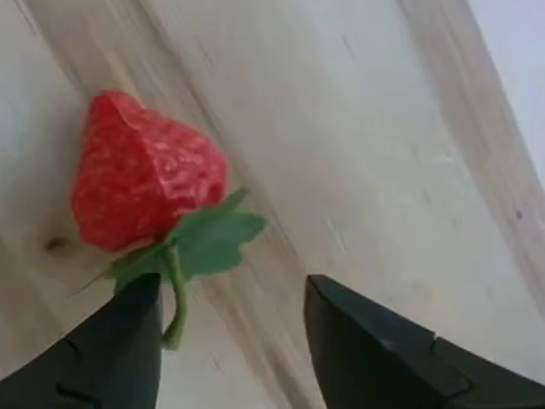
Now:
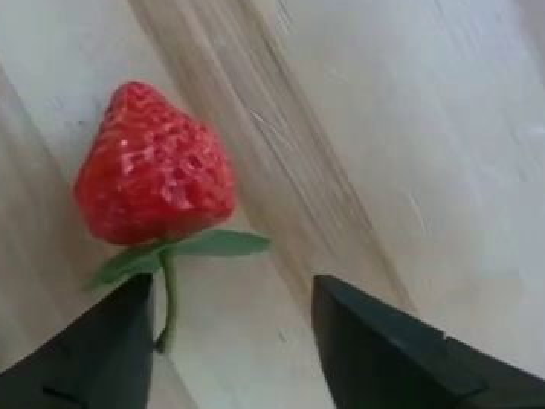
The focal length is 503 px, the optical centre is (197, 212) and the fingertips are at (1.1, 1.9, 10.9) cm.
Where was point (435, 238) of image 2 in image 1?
[354, 259]
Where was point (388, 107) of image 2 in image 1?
[304, 136]
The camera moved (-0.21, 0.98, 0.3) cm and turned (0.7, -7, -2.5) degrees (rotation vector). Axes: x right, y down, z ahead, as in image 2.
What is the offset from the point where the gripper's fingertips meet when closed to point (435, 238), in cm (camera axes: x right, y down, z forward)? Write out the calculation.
Match in image 1: (354, 259)
Lens distortion: small
With the camera's turn undone = (354, 259) rotated by (-0.7, 7, 2.5) degrees = (422, 276)
Parallax in y = 276 − 238 = 38 px
Pixels from centre = 276 − 212 = 64 px
Depth = (focal length × move down − pixels from centre × move ahead) ÷ parallax = (503 × 0.98 − 64 × 0.3) ÷ 38 = (492.94 − 19.2) ÷ 38 = 473.74 ÷ 38 = 12.5 cm
Right of the camera = (x − centre x) × depth ÷ focal length = (435 − 197) × 12.5 ÷ 503 = 5.9 cm
Down from the camera = (y − centre y) × depth ÷ focal length = (238 − 212) × 12.5 ÷ 503 = 0.6 cm
From the fingertips = (right, down, depth) − fingertips = (5.9, 0.6, 12.5) − (1.1, 1.9, 10.9) = (4.8, -1.3, 1.6) cm
Between the fingers? no
